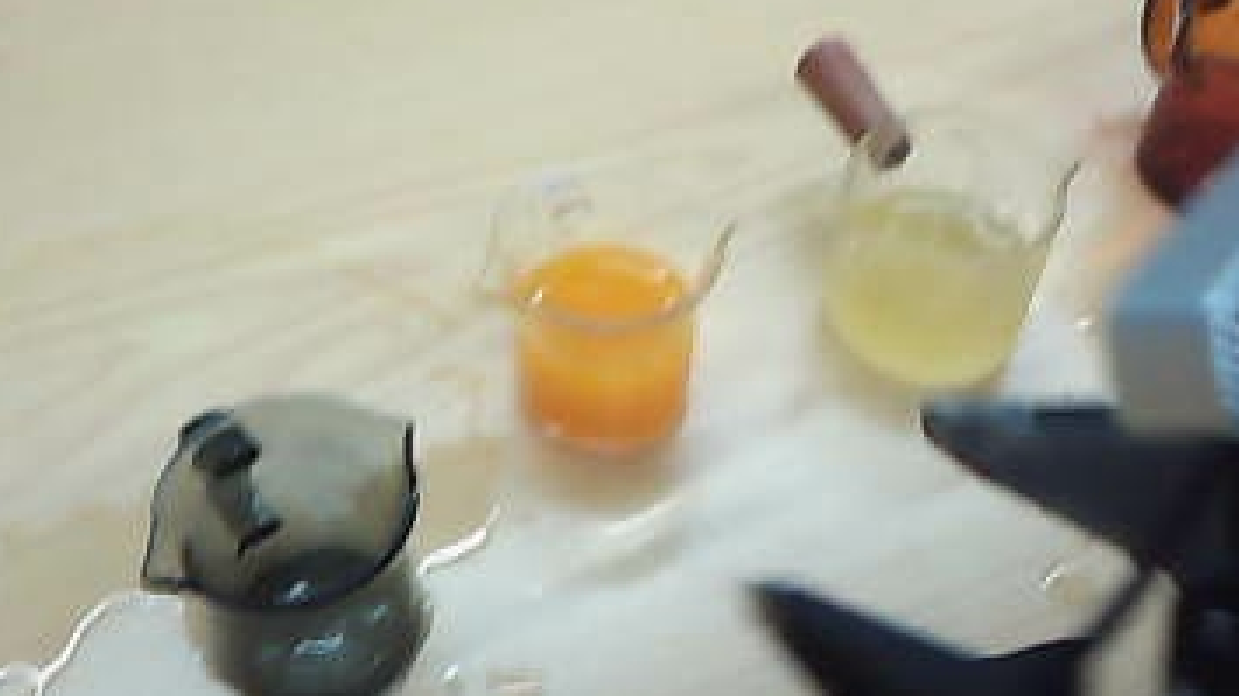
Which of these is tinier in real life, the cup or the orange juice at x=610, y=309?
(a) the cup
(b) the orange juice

b

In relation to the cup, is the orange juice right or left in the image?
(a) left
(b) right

a

